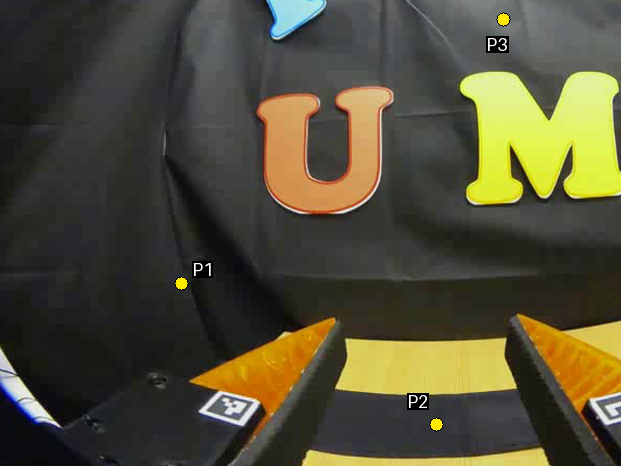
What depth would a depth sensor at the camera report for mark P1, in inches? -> Mark P1 appears at a camera distance of 36.1 inches.
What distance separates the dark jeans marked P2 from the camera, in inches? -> Seen from the camera, the dark jeans marked P2 lies at a depth of 15.6 inches.
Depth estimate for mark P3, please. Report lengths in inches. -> From the look of it, mark P3 is 21.6 inches from the camera.
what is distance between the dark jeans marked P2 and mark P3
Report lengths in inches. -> The straight-line distance between the dark jeans marked P2 and mark P3 is 37.4 inches.
